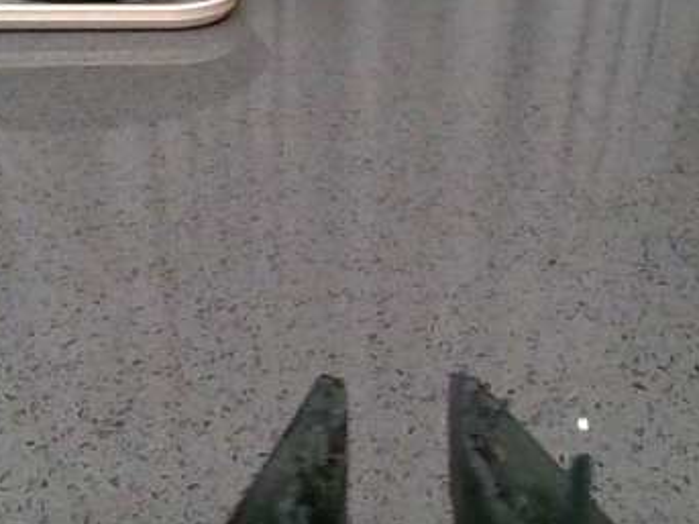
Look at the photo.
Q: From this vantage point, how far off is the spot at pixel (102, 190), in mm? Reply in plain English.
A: The range from the camera to the spot at pixel (102, 190) is 277 mm.
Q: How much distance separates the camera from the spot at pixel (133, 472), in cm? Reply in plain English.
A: From the lens, the spot at pixel (133, 472) is about 17.6 cm away.
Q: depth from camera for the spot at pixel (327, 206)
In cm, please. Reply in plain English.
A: The spot at pixel (327, 206) is at a depth of 27.2 cm.
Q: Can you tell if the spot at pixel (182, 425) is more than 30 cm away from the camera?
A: Nope.
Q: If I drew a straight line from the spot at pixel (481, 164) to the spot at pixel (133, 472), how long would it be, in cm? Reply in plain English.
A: distance from the spot at pixel (481, 164) to the spot at pixel (133, 472) is roughly 17.8 cm
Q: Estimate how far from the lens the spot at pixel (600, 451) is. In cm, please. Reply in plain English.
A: The camera sees the spot at pixel (600, 451) at a depth of 18.6 cm.
